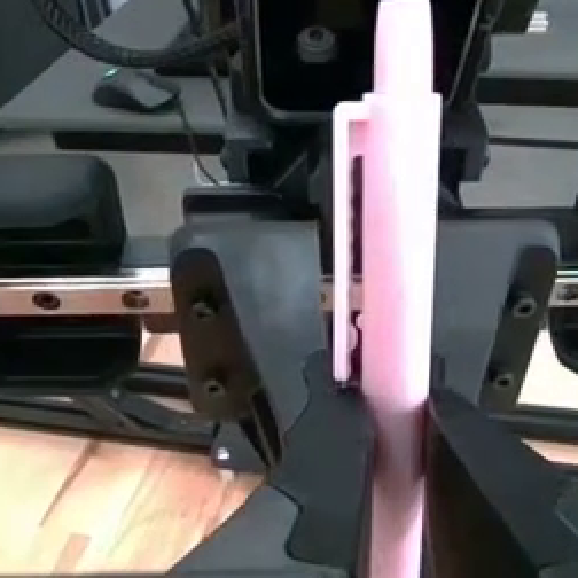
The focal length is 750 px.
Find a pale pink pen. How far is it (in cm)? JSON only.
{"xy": [388, 125], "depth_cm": 9.8}
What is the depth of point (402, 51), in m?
0.096
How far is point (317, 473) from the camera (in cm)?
7.7
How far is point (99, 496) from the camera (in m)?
0.552
